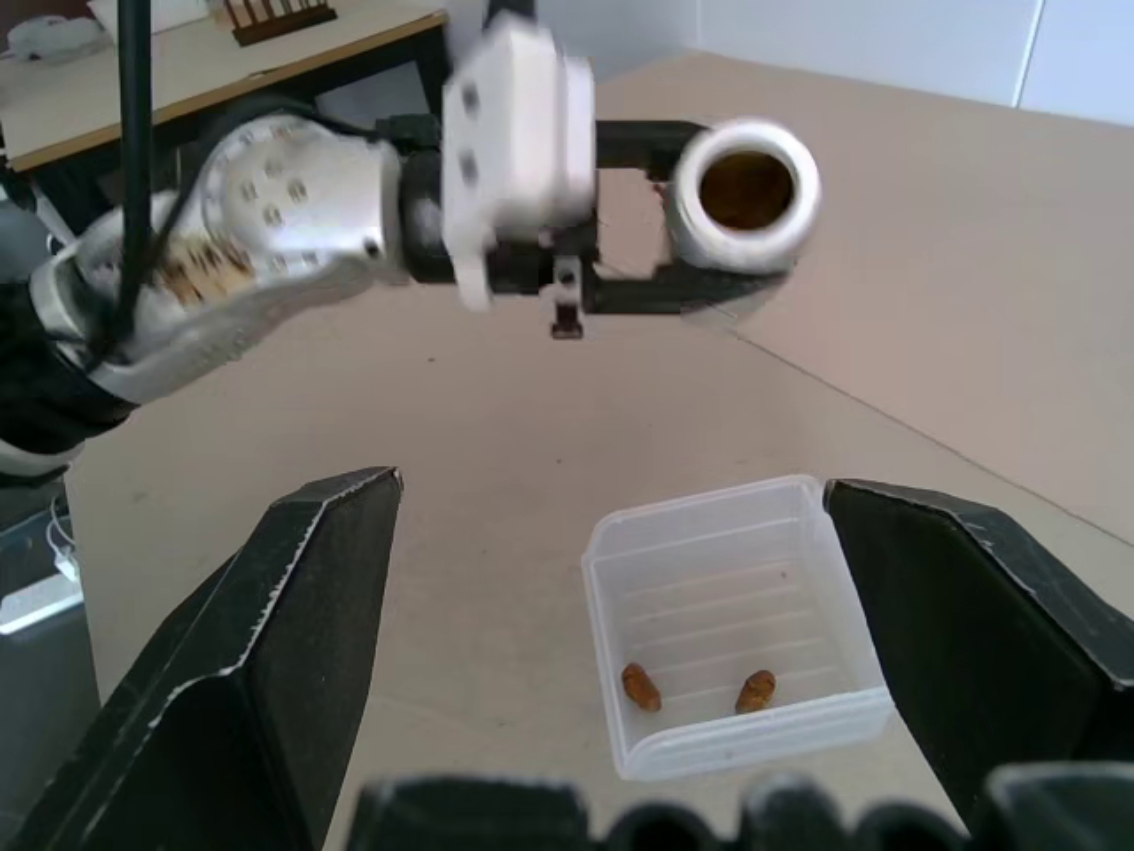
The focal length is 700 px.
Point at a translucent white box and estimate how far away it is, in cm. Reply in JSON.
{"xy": [718, 585], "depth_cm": 31.7}
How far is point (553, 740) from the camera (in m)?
0.28
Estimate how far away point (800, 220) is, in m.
0.18
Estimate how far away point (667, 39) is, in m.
0.94
